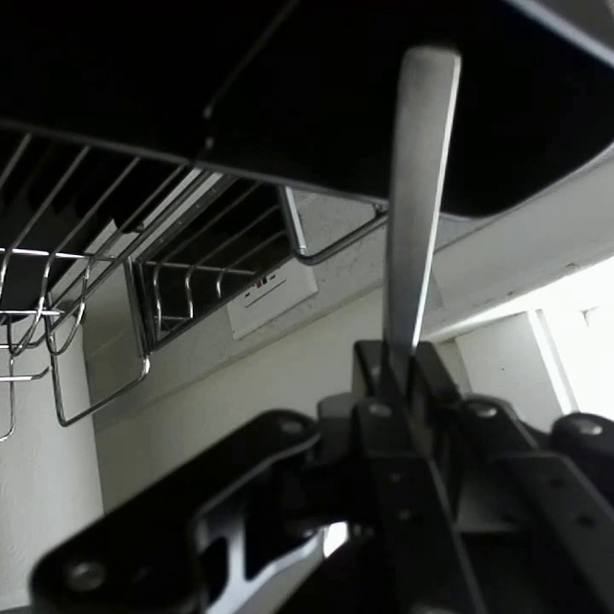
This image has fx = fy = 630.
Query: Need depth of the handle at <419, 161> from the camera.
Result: 13.2 cm
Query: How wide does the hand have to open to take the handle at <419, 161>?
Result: 1.1 cm
